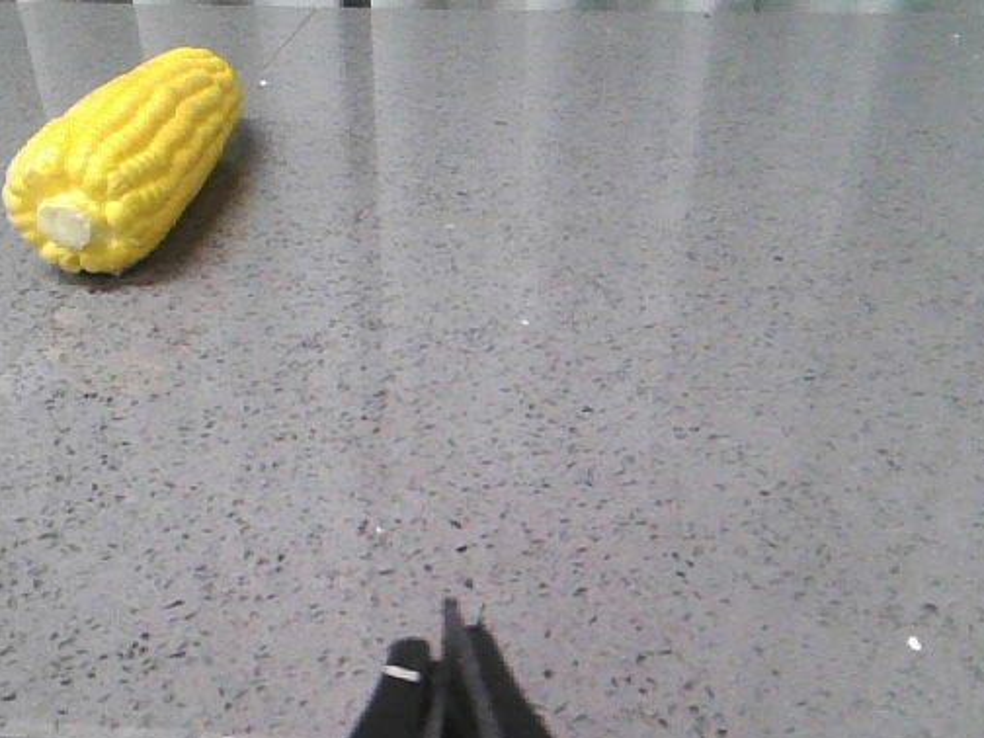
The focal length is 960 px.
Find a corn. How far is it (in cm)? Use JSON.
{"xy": [108, 176], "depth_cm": 30.1}
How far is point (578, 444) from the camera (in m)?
0.246
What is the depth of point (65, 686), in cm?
18.2
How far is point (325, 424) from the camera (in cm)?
25.3
